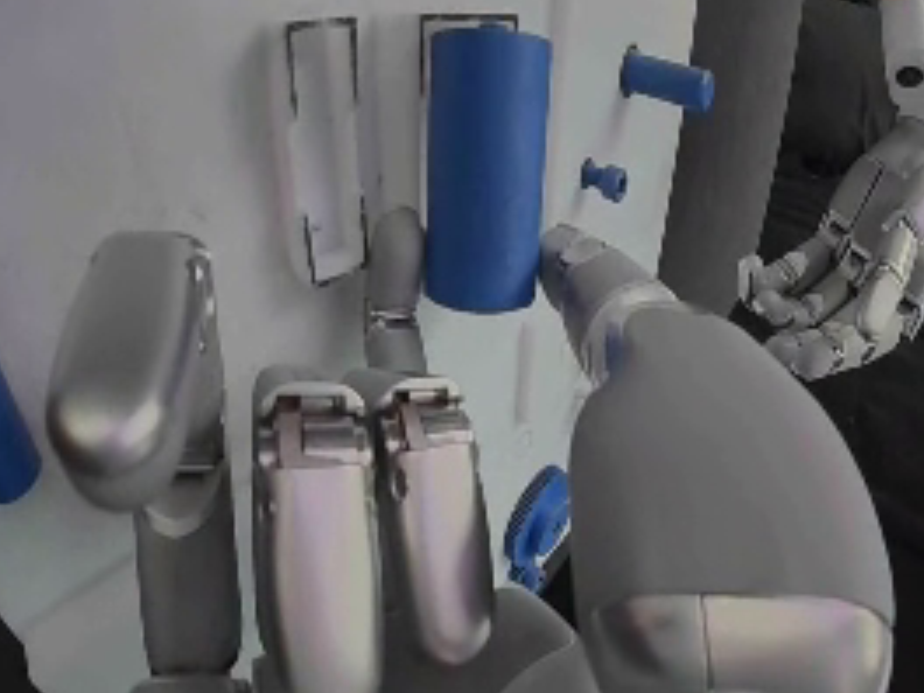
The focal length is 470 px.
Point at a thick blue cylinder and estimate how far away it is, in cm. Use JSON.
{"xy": [488, 85], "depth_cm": 11.2}
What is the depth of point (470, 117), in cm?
11.4
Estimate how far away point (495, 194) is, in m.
0.120
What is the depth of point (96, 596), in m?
0.098
